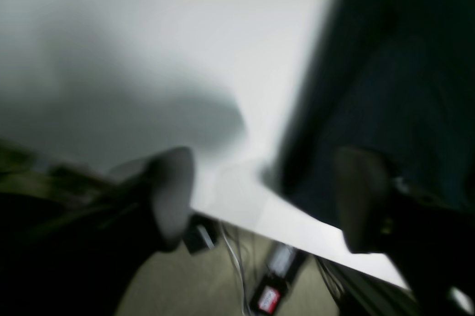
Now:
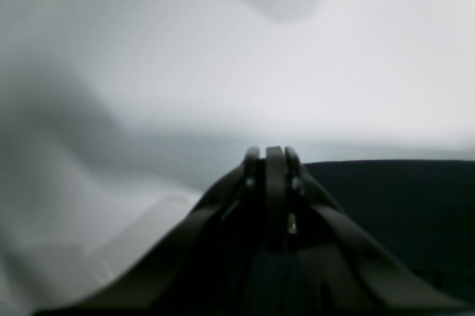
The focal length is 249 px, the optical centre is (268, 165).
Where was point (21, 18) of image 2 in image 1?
out of view
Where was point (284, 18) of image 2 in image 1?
out of view
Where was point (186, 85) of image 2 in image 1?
out of view
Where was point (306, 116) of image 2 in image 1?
out of view
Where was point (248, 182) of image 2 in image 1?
on the gripper
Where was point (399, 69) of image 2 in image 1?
out of view
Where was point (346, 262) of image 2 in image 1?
on the gripper
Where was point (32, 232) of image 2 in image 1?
out of view
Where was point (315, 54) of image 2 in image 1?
out of view
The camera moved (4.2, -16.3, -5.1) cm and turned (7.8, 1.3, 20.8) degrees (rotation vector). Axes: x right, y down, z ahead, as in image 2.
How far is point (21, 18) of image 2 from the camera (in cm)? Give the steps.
In image 1: out of view, so can't triangulate
Depth by eye ~ 20.1 cm
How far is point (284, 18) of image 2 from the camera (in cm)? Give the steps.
In image 1: out of view, so can't triangulate
Depth by eye ~ 24.5 cm
